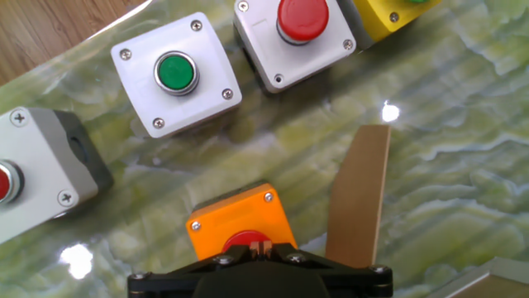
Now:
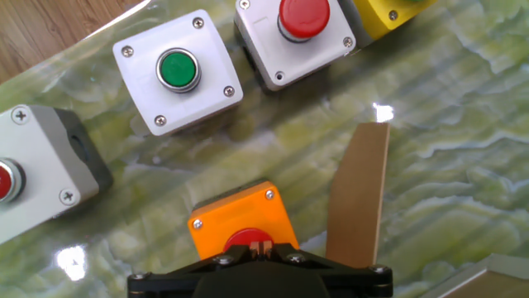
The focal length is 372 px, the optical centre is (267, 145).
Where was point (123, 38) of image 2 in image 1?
[122, 41]
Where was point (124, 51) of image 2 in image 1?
[122, 54]
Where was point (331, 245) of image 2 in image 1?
[331, 246]
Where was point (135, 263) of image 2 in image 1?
[135, 263]
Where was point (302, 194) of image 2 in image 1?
[302, 196]
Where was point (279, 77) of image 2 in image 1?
[278, 80]
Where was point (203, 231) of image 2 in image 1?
[202, 233]
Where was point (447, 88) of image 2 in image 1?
[450, 90]
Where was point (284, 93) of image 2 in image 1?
[285, 94]
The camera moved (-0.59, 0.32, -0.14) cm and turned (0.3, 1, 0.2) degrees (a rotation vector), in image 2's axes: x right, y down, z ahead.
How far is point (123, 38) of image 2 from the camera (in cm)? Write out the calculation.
In image 1: (122, 41)
Lens distortion: small
Without the rotation = (122, 41) rotated by (-0.3, -1, -0.2) degrees = (114, 43)
Parallax in x = 114 - 123 = -9 px, too small to triangulate
Estimated depth: about 32.7 cm
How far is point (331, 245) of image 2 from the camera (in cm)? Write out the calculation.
In image 1: (331, 246)
Lens distortion: small
Without the rotation = (331, 246) rotated by (-0.3, -1, -0.2) degrees = (325, 248)
Parallax in x = 325 - 331 = -6 px, too small to triangulate
Estimated depth: about 30.6 cm
